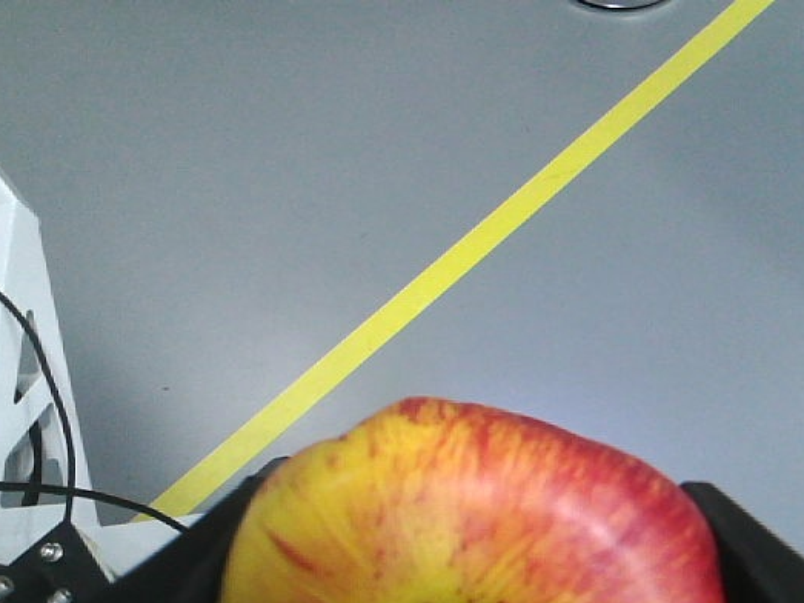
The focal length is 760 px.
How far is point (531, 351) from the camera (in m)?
1.25
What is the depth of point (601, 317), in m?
1.26
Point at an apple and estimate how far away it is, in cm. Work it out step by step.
Location: (455, 569)
Edges: (226, 568), (717, 568)
Span in pixels = 717 - 226 = 491 px
Real span: about 6.2 cm
Depth = focal length * real span / span in pixels = 760 * 6.2 / 491 = 9.6 cm
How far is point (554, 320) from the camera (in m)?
1.27
